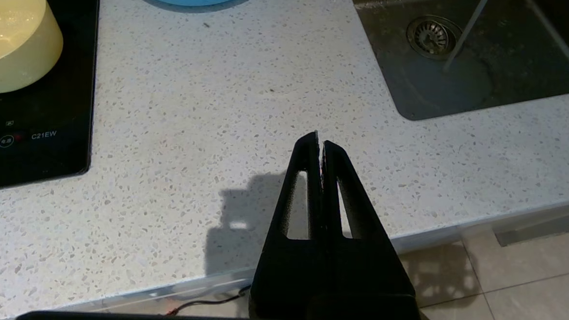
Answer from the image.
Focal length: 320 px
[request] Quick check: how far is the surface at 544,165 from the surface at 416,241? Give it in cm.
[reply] Measured in 3D, the distance from the surface at 544,165 to the surface at 416,241 is 14.1 cm.
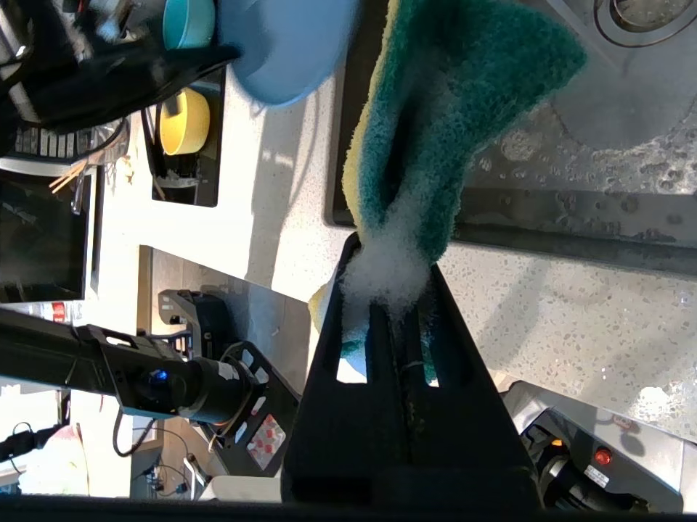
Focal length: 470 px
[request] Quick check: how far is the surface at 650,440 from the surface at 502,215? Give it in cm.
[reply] Measured in 3D, the distance from the surface at 650,440 to the surface at 502,215 is 55.4 cm.
